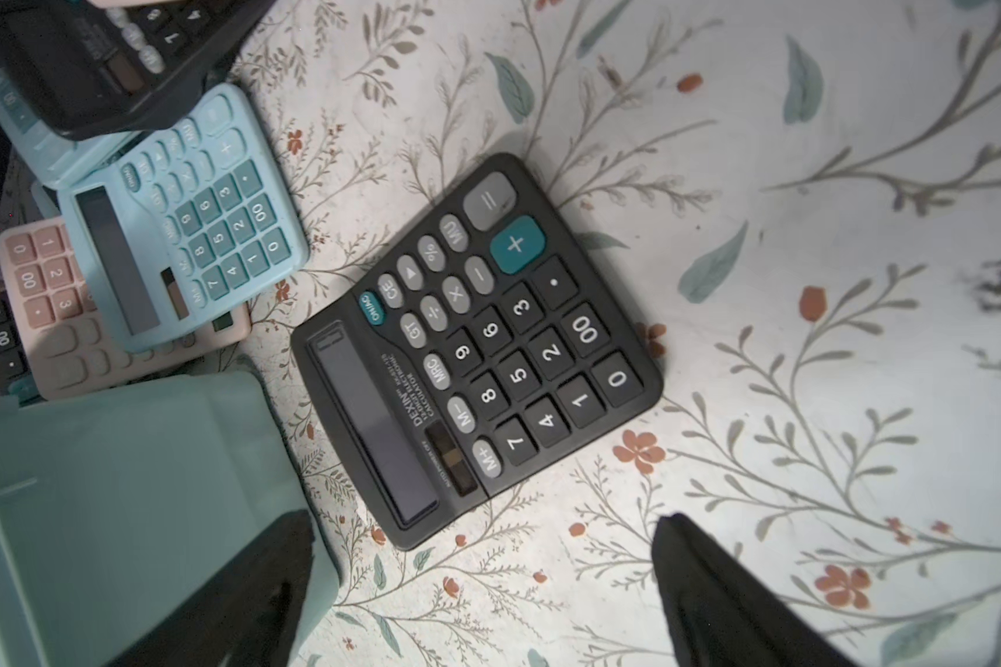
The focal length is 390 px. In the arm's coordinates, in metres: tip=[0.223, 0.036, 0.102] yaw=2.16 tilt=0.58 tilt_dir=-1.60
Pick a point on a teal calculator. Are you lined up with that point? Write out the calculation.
Teal calculator: pixel (182, 223)
Spot straight below the gripper: (579, 414)
Gap right in the image ≈ -0.260 m
Gap up in the image ≈ 0.080 m
Image right, in the arm's axes = (cos(yaw), sin(yaw)) = (cos(2.16), sin(2.16)) = (-0.556, 0.831)
Image up, in the arm's axes = (-sin(yaw), cos(yaw)) = (-0.831, -0.556)
Move = gap right * image right + gap up * image up = -0.260 * (-0.556, 0.831) + 0.080 * (-0.831, -0.556) = (0.078, -0.261) m
Target = tip + move = (0.223, 0.036) + (0.078, -0.261) = (0.301, -0.225) m
Distance to move = sqrt(0.078^2 + (-0.261)^2) = 0.272 m
Lined up (within 0.02 m)? 0.272 >= 0.02, so no
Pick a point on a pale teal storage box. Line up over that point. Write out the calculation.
Pale teal storage box: pixel (108, 493)
Spot straight below the gripper: (579, 414)
Gap right in the image ≈ -0.211 m
Gap up in the image ≈ -0.049 m
Image right, in the arm's axes = (cos(yaw), sin(yaw)) = (cos(2.16), sin(2.16)) = (-0.556, 0.831)
Image up, in the arm's axes = (-sin(yaw), cos(yaw)) = (-0.831, -0.556)
Move = gap right * image right + gap up * image up = -0.211 * (-0.556, 0.831) + (-0.049) * (-0.831, -0.556) = (0.158, -0.148) m
Target = tip + move = (0.223, 0.036) + (0.158, -0.148) = (0.381, -0.112) m
Distance to move = sqrt(0.158^2 + (-0.148)^2) = 0.216 m
Already lined up (within 0.02 m)? 0.216 >= 0.02, so no
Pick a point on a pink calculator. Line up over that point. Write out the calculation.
Pink calculator: pixel (77, 362)
Spot straight below the gripper: (579, 414)
Gap right in the image ≈ -0.338 m
Gap up in the image ≈ -0.009 m (as if seen from straight overhead; perspective puts the point's pixel above the landing spot)
Image right, in the arm's axes = (cos(yaw), sin(yaw)) = (cos(2.16), sin(2.16)) = (-0.556, 0.831)
Image up, in the arm's axes = (-sin(yaw), cos(yaw)) = (-0.831, -0.556)
Move = gap right * image right + gap up * image up = -0.338 * (-0.556, 0.831) + (-0.009) * (-0.831, -0.556) = (0.195, -0.276) m
Target = tip + move = (0.223, 0.036) + (0.195, -0.276) = (0.418, -0.240) m
Distance to move = sqrt(0.195^2 + (-0.276)^2) = 0.338 m
Already lined up (within 0.02 m)? 0.338 >= 0.02, so no
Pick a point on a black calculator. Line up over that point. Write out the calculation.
Black calculator: pixel (108, 70)
Spot straight below the gripper: (579, 414)
Gap right in the image ≈ -0.269 m
Gap up in the image ≈ 0.161 m
Image right, in the arm's axes = (cos(yaw), sin(yaw)) = (cos(2.16), sin(2.16)) = (-0.556, 0.831)
Image up, in the arm's axes = (-sin(yaw), cos(yaw)) = (-0.831, -0.556)
Move = gap right * image right + gap up * image up = -0.269 * (-0.556, 0.831) + 0.161 * (-0.831, -0.556) = (0.016, -0.313) m
Target = tip + move = (0.223, 0.036) + (0.016, -0.313) = (0.239, -0.277) m
Distance to move = sqrt(0.016^2 + (-0.313)^2) = 0.313 m
Already lined up (within 0.02 m)? 0.313 >= 0.02, so no
